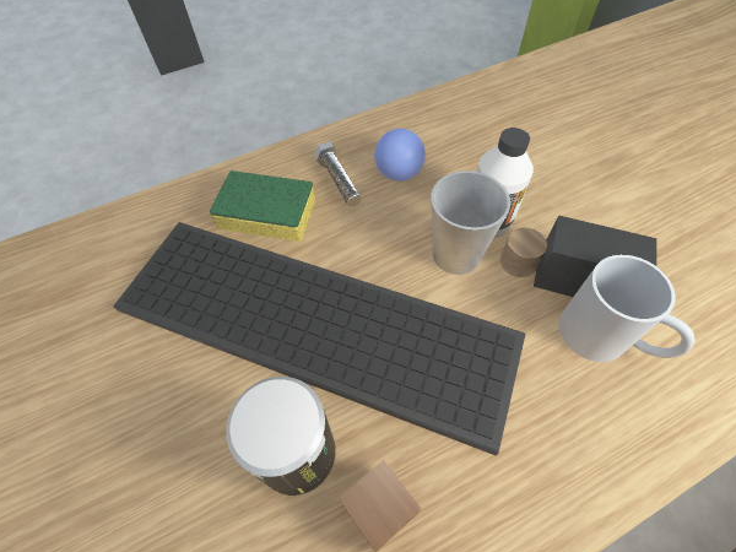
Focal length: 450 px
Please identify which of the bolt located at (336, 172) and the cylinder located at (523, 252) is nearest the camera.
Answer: cylinder
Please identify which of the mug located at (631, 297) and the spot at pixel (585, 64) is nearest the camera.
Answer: mug located at (631, 297)
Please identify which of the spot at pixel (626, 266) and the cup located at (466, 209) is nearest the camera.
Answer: spot at pixel (626, 266)
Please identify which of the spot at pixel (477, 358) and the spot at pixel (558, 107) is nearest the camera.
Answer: spot at pixel (477, 358)
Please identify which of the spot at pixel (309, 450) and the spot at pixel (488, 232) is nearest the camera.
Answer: spot at pixel (309, 450)
